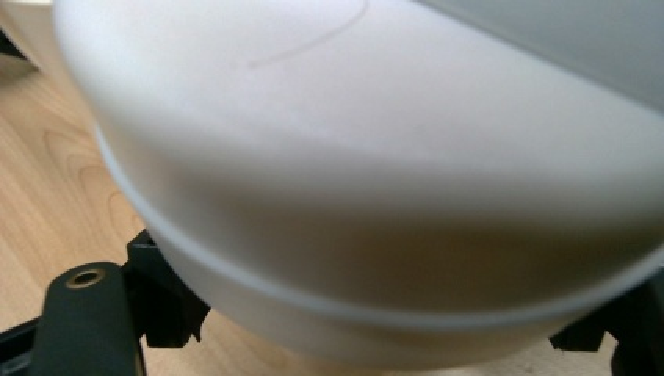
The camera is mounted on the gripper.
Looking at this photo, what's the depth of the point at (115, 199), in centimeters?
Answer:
Approximately 17.5 centimeters.
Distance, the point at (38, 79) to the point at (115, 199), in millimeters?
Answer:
Looks like 143 millimeters.
